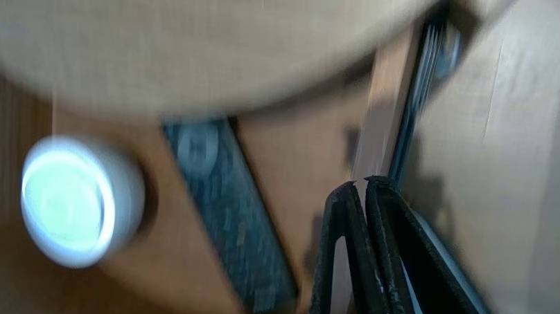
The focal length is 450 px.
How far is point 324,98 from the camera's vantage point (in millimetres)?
287

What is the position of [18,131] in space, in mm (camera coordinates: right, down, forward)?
(-187, -18, 325)

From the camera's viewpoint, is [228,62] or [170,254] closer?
[228,62]

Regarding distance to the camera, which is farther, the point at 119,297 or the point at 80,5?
the point at 119,297

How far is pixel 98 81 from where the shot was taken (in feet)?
0.702

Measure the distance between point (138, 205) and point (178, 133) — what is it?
0.205ft

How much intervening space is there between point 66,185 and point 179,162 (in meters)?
0.075

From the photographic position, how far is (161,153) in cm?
32.5

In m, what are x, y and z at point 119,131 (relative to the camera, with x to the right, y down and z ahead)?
(-0.118, -0.019, 0.336)

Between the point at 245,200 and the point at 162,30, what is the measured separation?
12.7 centimetres

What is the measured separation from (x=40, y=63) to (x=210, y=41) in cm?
9.2

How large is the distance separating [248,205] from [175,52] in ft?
0.401

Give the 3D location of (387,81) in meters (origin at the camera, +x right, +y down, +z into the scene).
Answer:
(0.047, -0.032, 0.192)

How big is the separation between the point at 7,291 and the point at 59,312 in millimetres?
37

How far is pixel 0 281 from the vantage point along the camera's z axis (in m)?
0.305

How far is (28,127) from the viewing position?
13.02 inches

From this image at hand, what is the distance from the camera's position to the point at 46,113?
0.341 metres

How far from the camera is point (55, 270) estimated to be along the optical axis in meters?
0.336

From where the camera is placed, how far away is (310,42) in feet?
0.596

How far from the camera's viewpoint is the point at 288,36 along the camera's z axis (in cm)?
18.4

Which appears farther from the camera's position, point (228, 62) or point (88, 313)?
point (88, 313)
